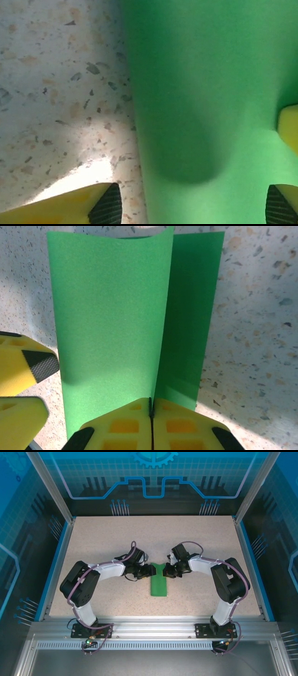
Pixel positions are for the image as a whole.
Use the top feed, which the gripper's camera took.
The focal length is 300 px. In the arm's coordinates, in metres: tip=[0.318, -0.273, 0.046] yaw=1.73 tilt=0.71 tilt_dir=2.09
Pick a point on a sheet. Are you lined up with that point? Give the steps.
Sheet: at (220, 58)
Spot straight below the gripper: (163, 176)
Error right in the image: about 0.023 m
Error up in the image: about 0.040 m
Image right, in the arm's axes = (cos(yaw), sin(yaw)) = (cos(1.73), sin(1.73)) = (-0.159, 0.987)
Image up, in the arm's axes = (-sin(yaw), cos(yaw)) = (-0.987, -0.159)
Move = error right * image right + error up * image up = 0.023 * (-0.159, 0.987) + 0.040 * (-0.987, -0.159) = (-0.043, 0.016) m
New position = tip + move = (0.318, -0.273) + (-0.043, 0.016) = (0.275, -0.257) m
Distance to move = sqrt((-0.043)^2 + 0.016^2) = 0.046 m
Lined up (within 0.02 m)? 0.046 >= 0.02, so no
